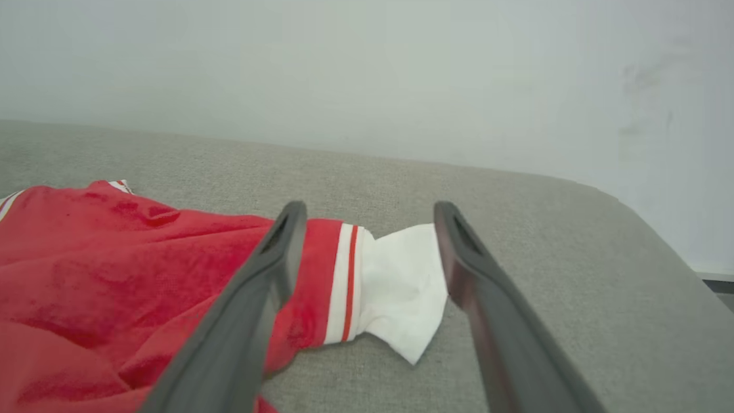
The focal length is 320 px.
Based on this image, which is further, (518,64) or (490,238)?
(518,64)

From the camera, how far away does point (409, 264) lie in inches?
8.63

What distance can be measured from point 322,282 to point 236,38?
0.456m

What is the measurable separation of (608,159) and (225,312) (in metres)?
0.680

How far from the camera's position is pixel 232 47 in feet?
1.605

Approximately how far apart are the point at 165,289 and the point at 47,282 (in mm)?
60

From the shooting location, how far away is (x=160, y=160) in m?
0.340

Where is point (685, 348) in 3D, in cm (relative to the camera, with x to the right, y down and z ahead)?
(23.2, 10.4, 22.5)

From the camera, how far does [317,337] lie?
187 millimetres

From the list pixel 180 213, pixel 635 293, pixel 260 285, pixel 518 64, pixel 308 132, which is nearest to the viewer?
pixel 260 285

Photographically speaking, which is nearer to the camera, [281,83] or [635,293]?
[635,293]

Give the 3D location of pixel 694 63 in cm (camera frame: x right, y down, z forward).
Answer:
(50.2, -21.8, 45.5)

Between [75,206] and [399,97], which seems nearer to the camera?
[75,206]

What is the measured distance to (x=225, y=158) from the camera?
362 mm

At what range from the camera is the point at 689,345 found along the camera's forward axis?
8.96 inches

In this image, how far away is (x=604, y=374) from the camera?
0.666ft

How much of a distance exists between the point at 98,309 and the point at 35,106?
2.232 feet

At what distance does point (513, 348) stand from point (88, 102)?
76.7cm

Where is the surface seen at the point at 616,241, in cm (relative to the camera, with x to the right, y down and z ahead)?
(25.1, 3.5, 31.7)

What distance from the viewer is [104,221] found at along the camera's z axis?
23.0 centimetres

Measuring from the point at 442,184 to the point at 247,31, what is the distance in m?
0.379

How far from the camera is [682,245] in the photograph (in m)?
0.657

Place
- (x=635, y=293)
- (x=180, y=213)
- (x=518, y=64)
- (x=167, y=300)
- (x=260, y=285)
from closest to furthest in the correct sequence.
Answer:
(x=260, y=285) → (x=167, y=300) → (x=180, y=213) → (x=635, y=293) → (x=518, y=64)
